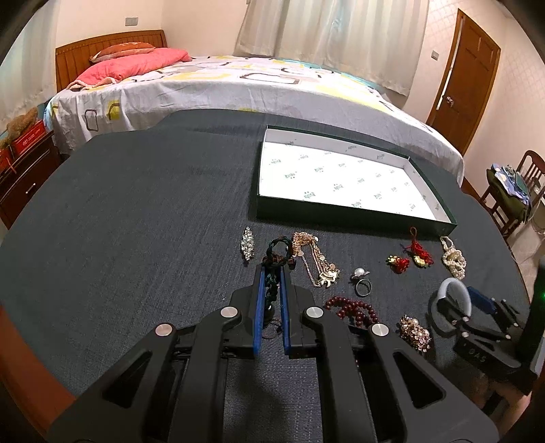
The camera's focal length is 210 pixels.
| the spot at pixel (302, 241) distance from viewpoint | 8.8 in |
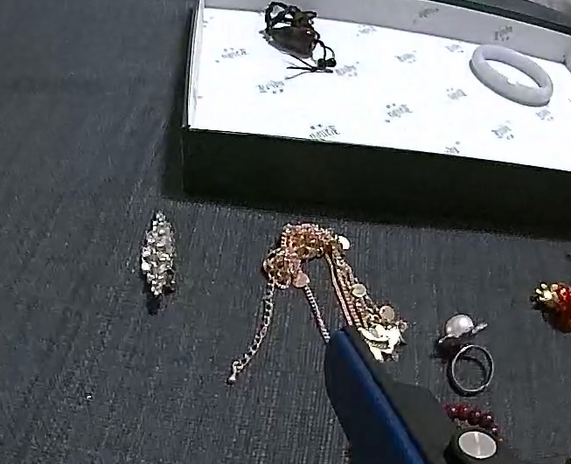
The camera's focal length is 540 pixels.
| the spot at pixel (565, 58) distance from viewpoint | 16.3 in |
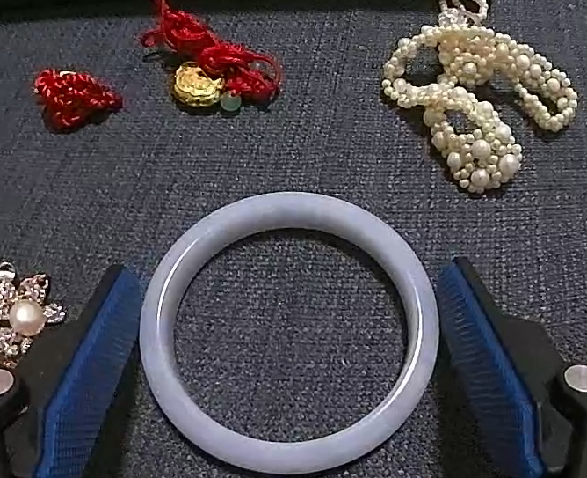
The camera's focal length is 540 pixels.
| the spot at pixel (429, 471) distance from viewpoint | 4.3 in |
